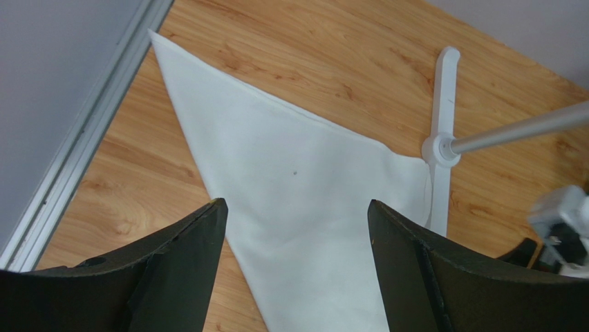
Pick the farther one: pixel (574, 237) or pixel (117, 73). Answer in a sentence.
It would be pixel (117, 73).
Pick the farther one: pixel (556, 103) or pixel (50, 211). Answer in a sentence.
It would be pixel (556, 103).
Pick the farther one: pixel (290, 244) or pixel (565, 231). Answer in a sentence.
It would be pixel (290, 244).
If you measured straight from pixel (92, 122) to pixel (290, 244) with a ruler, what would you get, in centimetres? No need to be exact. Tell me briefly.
Close to 31 centimeters.
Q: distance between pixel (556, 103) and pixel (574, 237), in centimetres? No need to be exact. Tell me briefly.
roughly 56 centimeters
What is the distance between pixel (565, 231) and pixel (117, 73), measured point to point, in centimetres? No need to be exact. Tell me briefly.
About 51 centimeters apart.
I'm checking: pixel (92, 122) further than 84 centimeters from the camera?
no
